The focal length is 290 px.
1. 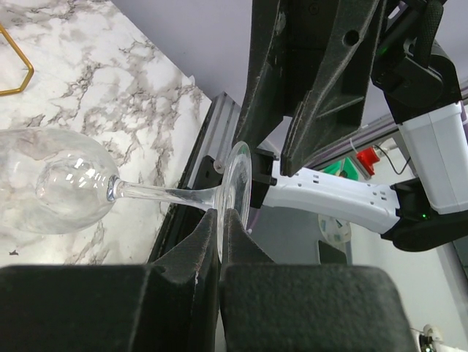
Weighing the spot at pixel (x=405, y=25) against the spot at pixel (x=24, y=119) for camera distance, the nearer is the spot at pixel (x=405, y=25).
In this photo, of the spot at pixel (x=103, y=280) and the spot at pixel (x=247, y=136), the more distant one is the spot at pixel (x=247, y=136).
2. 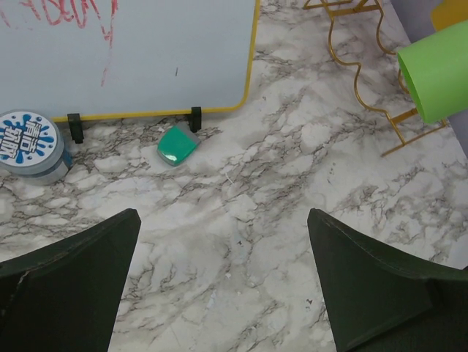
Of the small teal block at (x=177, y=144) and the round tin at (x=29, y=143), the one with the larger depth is the small teal block.
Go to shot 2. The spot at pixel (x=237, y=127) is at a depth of 0.454 meters.
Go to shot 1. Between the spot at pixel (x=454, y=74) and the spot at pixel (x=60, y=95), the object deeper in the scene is the spot at pixel (x=60, y=95).
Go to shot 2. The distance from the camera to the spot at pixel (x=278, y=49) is 0.528 meters.
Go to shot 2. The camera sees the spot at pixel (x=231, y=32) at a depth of 0.358 meters.
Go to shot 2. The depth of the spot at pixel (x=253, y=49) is 0.381 meters.
